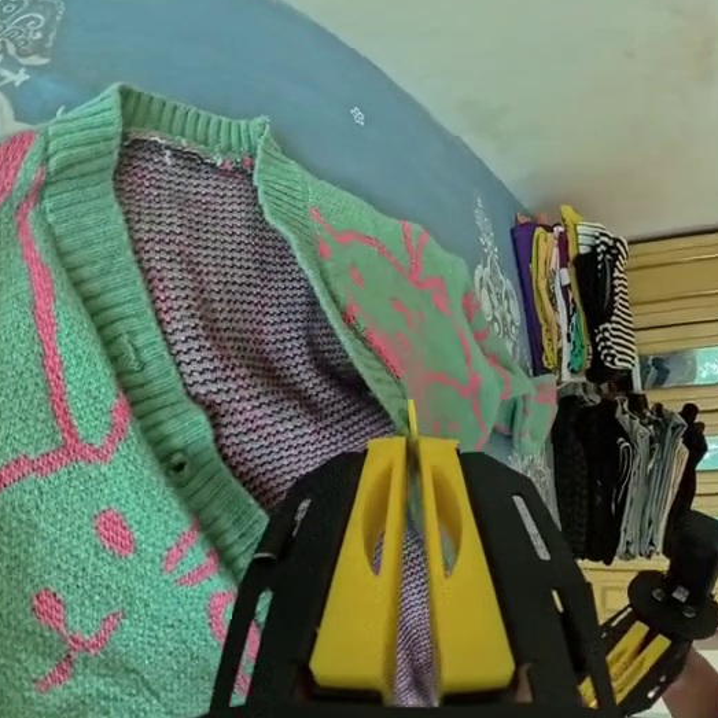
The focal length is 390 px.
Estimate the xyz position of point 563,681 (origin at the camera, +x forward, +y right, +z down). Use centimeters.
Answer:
(4.3, 3.4, 5.3)

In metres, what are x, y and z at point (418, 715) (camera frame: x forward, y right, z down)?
(0.039, 0.007, 0.051)

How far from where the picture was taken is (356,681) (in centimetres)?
5.0

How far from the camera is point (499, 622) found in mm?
57

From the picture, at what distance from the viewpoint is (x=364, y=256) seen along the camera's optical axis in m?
0.342

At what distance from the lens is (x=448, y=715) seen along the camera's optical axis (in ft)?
0.125

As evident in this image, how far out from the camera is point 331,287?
0.303m

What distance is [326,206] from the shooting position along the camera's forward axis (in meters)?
0.318

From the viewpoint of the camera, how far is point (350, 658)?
0.054 m

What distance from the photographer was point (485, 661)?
50mm

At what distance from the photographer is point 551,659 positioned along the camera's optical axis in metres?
0.047
